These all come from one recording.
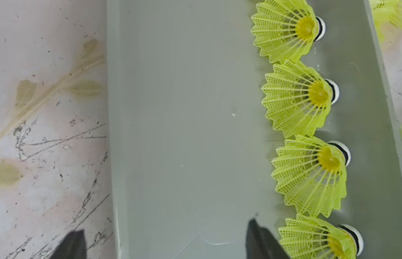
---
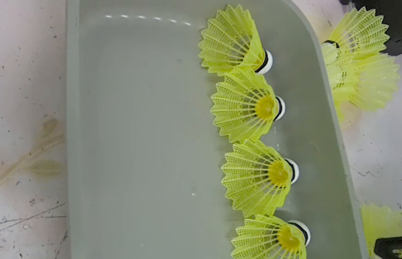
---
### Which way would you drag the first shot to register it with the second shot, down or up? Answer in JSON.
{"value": "down"}

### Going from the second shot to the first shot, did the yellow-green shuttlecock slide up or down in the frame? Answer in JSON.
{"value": "up"}

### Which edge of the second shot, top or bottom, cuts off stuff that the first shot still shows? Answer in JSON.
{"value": "bottom"}

